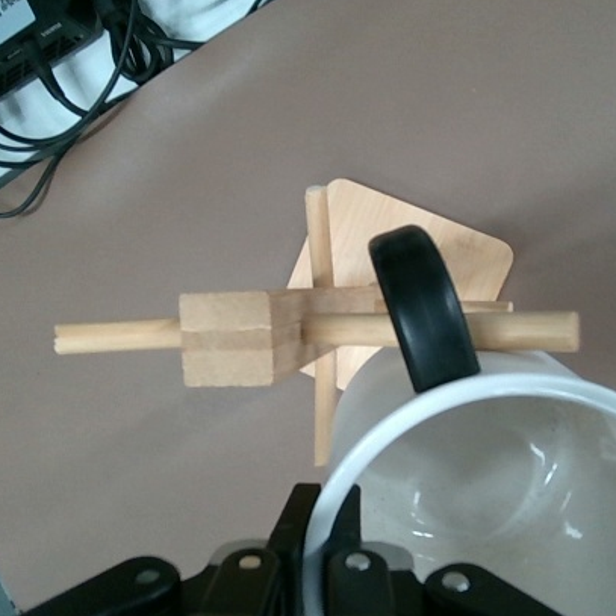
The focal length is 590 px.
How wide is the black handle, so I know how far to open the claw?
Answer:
Width-wise, the black handle comes in at 0.015 meters.
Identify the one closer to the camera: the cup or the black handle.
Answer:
When the cup and the black handle are compared by distance to the camera, the closer is the black handle.
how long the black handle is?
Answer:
In real life, the black handle is about 0.038 meters long.
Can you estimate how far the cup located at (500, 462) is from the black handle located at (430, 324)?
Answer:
Measured in 3D, the distance from the black handle located at (430, 324) to the cup located at (500, 462) is 0.103 meters.
